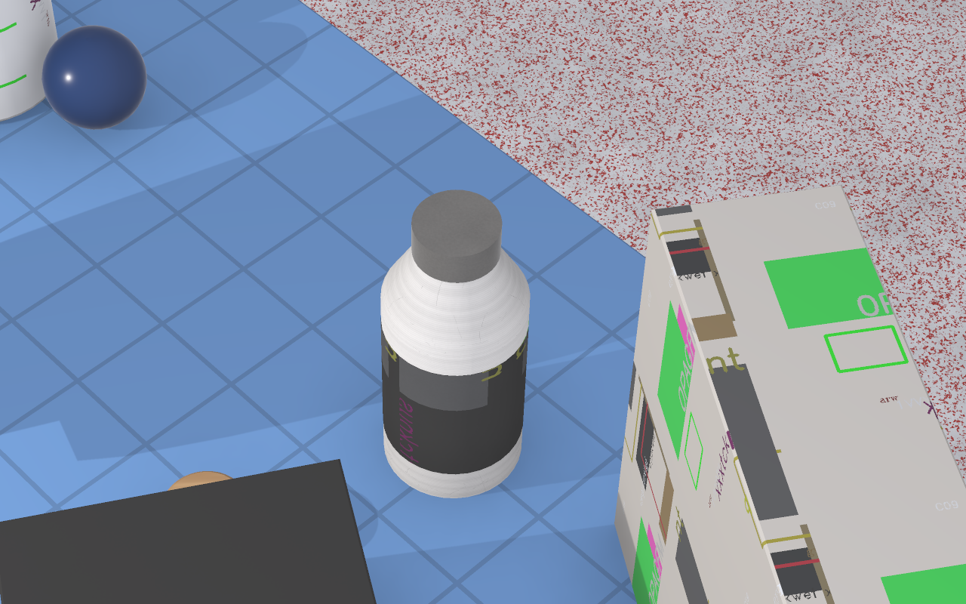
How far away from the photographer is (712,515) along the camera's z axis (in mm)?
636

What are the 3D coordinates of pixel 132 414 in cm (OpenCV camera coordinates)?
(-13.1, 4.2, 81.5)

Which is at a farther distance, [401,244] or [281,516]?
[401,244]

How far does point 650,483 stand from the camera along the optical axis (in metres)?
0.715

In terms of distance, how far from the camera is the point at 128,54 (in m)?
0.889

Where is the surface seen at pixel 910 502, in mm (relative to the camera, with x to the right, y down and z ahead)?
(116, 54, 591)

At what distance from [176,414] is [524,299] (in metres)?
0.155

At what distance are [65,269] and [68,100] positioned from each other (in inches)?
2.87

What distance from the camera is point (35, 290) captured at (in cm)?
85.4

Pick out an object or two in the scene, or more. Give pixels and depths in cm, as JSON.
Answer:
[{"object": "bottle", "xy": [454, 350], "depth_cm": 73.0}]

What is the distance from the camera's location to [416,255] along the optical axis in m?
0.721

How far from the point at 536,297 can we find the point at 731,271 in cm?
22.0

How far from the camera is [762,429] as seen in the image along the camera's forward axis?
606mm

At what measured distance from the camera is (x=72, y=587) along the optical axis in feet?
2.271

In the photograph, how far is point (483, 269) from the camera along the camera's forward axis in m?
0.718

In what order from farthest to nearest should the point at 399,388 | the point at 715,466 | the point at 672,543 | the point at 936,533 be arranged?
the point at 399,388
the point at 672,543
the point at 715,466
the point at 936,533

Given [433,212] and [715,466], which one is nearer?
[715,466]

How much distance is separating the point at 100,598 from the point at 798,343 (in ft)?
0.774
